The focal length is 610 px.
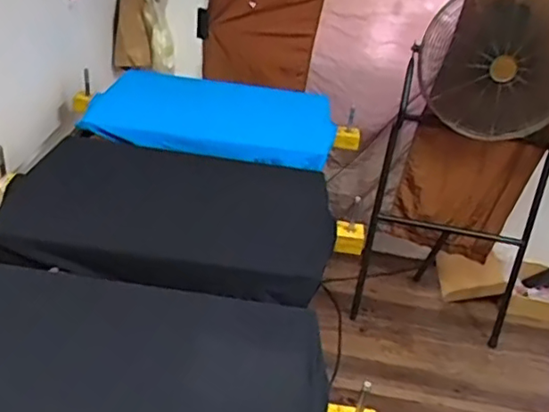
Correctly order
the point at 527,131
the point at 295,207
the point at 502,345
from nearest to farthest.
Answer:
the point at 295,207 → the point at 527,131 → the point at 502,345

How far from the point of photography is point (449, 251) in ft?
7.808

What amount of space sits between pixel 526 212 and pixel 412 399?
0.795 metres

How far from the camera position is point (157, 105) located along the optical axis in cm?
159.7

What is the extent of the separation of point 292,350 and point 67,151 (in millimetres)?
767

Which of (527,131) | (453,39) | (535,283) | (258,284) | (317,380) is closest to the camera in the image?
(317,380)

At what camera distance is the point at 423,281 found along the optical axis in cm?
255.4

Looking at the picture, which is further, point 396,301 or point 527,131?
point 396,301

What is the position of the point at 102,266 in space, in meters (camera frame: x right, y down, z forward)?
(-0.321, 0.113, 1.137)

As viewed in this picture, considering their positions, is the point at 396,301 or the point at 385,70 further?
the point at 396,301

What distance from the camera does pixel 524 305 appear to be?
2.443 metres

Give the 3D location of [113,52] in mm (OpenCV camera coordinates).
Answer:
(-546, -522, 2062)

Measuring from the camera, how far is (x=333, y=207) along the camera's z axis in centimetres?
221.1

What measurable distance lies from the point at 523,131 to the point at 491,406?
92.3 cm

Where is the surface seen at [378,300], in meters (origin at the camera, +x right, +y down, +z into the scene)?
(0.411, 0.376, 2.390)

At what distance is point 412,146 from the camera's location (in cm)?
211.6

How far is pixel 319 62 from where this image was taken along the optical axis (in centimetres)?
211.6

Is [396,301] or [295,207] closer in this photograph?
[295,207]

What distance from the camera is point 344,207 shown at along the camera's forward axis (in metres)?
2.196

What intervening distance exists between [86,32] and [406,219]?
4.144ft

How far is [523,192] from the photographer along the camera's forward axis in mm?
2154

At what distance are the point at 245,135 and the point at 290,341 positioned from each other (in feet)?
2.250

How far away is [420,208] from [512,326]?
0.609 metres
